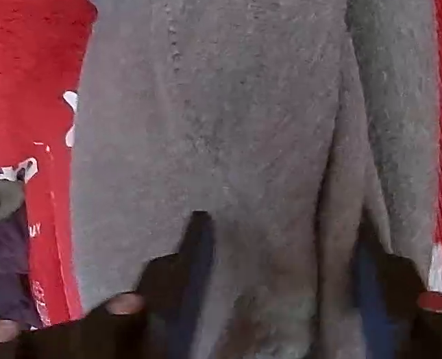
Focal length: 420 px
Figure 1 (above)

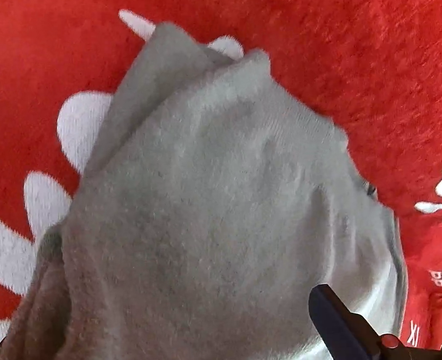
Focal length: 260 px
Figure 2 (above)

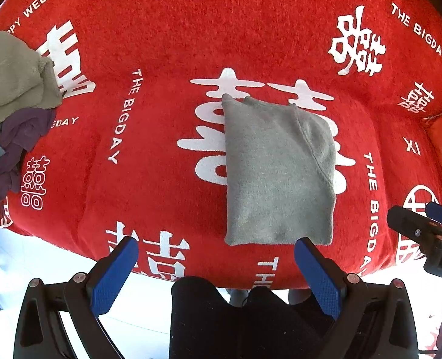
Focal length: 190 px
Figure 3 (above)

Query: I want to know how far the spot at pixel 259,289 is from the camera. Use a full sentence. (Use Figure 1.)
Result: From the lens, the spot at pixel 259,289 is about 4.9 inches away.
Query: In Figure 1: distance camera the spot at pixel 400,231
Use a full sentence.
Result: In camera coordinates, the spot at pixel 400,231 has a depth of 5.0 inches.
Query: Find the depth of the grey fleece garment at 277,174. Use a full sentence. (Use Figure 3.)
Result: The depth at the grey fleece garment at 277,174 is 11.8 inches.
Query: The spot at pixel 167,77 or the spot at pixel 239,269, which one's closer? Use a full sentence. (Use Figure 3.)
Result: Between the spot at pixel 239,269 and the spot at pixel 167,77, the lens is nearest to the spot at pixel 239,269.
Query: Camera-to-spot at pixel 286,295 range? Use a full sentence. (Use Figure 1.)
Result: The camera is separated from the spot at pixel 286,295 by 4.7 inches.
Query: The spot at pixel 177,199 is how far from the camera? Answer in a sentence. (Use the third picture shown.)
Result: The camera's distance to the spot at pixel 177,199 comes out to 14.3 inches.
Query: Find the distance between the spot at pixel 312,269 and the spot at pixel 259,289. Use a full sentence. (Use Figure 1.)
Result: The spot at pixel 312,269 and the spot at pixel 259,289 are 0.7 inches apart.
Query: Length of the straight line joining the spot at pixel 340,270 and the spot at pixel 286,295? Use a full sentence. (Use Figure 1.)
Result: The real-world distance between the spot at pixel 340,270 and the spot at pixel 286,295 is approximately 0.7 inches.
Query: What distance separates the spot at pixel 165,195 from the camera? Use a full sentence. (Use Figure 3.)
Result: The spot at pixel 165,195 is at a depth of 14.4 inches.
